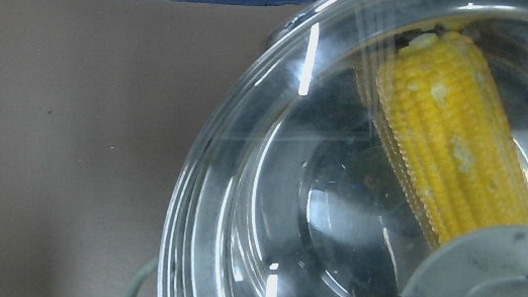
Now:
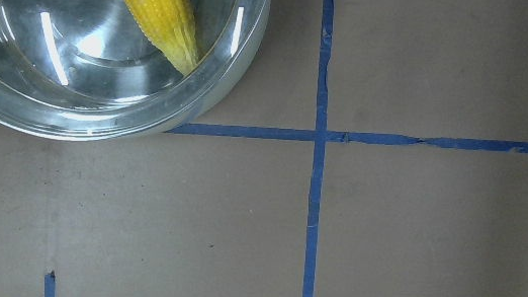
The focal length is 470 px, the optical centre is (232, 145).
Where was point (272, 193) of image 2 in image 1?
out of view
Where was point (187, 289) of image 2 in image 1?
out of view
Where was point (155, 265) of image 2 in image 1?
out of view
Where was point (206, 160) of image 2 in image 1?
out of view
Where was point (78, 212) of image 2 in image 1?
out of view
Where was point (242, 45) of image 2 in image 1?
out of view
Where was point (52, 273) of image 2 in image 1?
out of view
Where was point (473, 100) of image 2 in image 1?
out of view
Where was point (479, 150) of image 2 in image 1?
out of view
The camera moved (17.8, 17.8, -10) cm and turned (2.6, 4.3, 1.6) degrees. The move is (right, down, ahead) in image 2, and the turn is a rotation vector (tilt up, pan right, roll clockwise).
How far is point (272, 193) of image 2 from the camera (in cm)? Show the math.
In image 1: out of view, so can't triangulate
Depth by eye ≈ 43.1 cm
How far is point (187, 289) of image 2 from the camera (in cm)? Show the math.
In image 1: out of view, so can't triangulate
Depth by eye ≈ 44.1 cm
